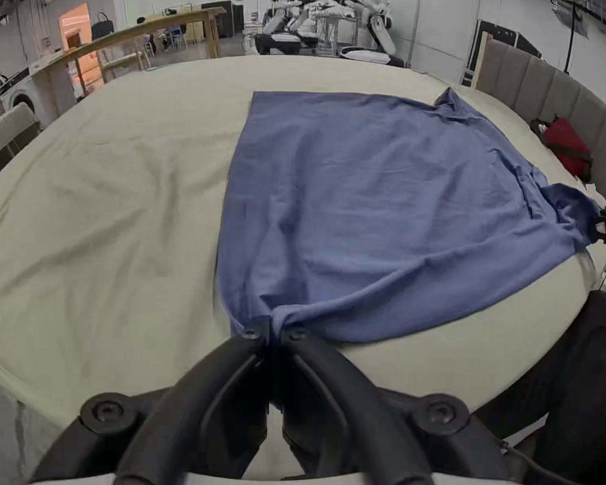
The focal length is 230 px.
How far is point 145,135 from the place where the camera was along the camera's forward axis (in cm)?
28.5

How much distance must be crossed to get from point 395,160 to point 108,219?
34.5 centimetres

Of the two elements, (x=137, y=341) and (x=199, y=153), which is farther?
(x=199, y=153)

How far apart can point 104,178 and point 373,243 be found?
1.061 ft

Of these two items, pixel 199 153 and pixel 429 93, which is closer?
pixel 199 153

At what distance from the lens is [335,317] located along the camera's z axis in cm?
14.0

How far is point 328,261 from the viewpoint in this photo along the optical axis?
18.3 centimetres

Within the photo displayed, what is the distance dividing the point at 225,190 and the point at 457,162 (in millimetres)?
341

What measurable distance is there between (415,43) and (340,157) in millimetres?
3557

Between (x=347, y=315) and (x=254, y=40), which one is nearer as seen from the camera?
(x=347, y=315)

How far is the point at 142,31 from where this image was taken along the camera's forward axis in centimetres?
84.4

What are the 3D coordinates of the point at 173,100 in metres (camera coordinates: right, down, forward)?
(-0.276, -0.307, 0.385)

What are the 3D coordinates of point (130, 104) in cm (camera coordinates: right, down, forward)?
(-41.8, -33.4, 38.9)

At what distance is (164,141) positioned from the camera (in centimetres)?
27.1

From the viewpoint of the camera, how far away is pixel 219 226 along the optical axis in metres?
0.194

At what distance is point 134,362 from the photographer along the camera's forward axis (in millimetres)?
122

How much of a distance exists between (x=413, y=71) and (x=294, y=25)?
4.089 m

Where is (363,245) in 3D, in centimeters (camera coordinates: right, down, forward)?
(5.2, 0.3, 19.6)

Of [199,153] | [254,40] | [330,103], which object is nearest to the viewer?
[199,153]

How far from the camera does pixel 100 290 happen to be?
0.469ft

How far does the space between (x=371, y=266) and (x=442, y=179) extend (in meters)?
0.184

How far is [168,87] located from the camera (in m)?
0.457

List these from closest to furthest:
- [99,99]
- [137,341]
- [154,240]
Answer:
[137,341] < [154,240] < [99,99]
